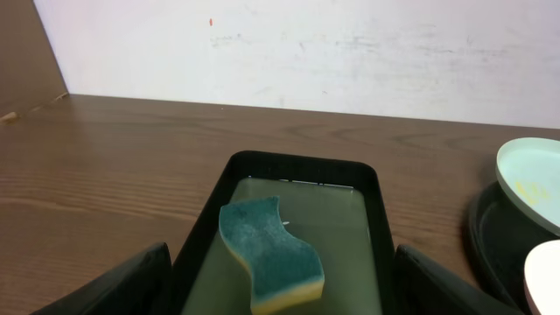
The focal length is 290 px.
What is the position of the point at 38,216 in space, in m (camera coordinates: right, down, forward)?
(-0.287, 0.069, 0.332)

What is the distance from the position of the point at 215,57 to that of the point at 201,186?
0.983 ft

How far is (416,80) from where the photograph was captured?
550 millimetres

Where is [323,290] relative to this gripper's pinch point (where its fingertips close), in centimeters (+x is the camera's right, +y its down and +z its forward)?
(4.0, 8.9, 16.7)

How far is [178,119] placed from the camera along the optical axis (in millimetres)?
566

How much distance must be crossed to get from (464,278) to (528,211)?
136 millimetres

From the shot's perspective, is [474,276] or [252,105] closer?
[474,276]

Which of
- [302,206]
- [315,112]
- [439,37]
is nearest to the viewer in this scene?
[302,206]

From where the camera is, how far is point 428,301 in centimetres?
7.5

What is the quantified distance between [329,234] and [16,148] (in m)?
0.51

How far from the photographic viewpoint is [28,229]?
0.32 meters

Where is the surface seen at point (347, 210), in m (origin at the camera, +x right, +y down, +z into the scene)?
(0.083, 0.065, 0.355)

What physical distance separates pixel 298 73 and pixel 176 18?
10.03 inches

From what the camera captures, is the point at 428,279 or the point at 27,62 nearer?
the point at 428,279

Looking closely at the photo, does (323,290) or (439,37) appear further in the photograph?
(439,37)

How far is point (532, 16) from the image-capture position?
479 mm

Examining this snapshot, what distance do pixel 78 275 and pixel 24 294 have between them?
0.04 metres

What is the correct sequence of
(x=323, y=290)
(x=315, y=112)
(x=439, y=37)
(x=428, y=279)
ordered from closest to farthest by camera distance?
(x=428, y=279) → (x=323, y=290) → (x=439, y=37) → (x=315, y=112)

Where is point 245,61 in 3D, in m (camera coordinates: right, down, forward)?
(-0.071, -0.190, 0.560)

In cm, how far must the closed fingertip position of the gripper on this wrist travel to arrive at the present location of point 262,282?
15.9

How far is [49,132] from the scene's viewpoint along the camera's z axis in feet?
1.66

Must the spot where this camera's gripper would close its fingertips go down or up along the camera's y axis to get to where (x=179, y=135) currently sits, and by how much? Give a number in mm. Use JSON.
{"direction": "up", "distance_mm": 75}

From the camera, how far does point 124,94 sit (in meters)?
0.64

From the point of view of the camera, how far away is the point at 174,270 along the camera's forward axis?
0.24 m

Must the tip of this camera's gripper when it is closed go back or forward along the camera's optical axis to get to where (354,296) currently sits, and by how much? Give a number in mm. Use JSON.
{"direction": "forward", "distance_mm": 164}

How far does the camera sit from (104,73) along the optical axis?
0.62m

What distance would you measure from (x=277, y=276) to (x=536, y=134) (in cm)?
61.8
